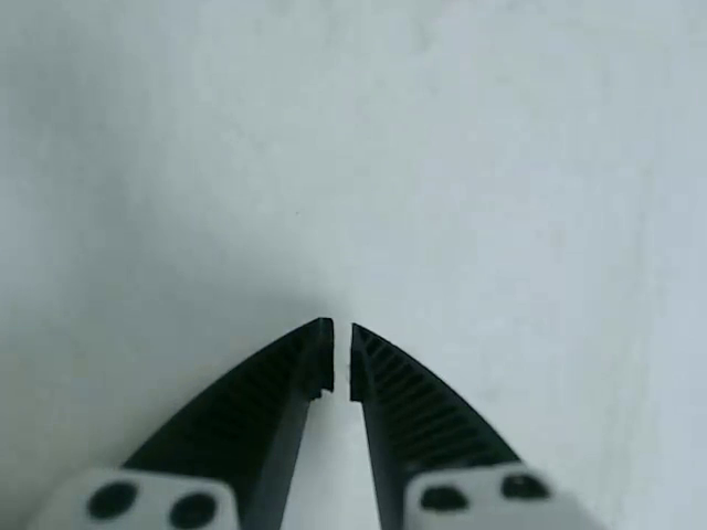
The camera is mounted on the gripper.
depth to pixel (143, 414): 0.13m
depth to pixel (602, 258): 0.14m
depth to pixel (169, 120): 0.14m
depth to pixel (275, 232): 0.13m
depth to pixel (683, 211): 0.14m
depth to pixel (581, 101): 0.15m
